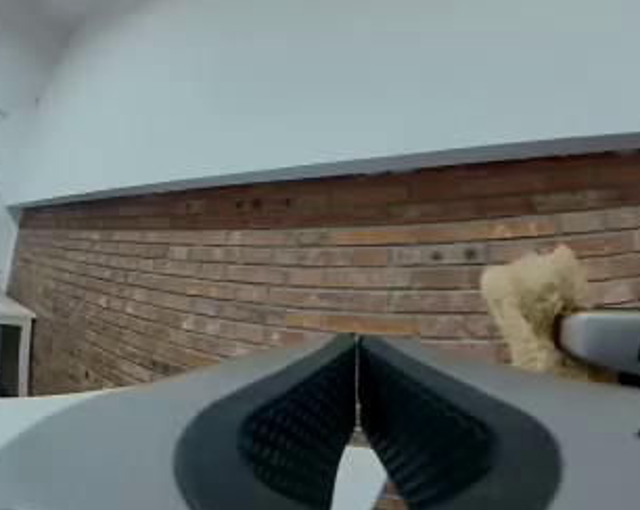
What's the length of the vector from the point at (x=477, y=47) to the point at (x=170, y=249)? Measure in centimeters.
Answer: 121.4
I want the one farther from the camera, the point at (x=509, y=387) or the point at (x=477, y=47).
Answer: point at (x=477, y=47)
Between the point at (x=327, y=9) and the point at (x=567, y=93), which is further from where the shot was taken?
Answer: point at (x=327, y=9)
Estimate depth: the point at (x=231, y=199). Measure in centimeters.
Answer: 106.2
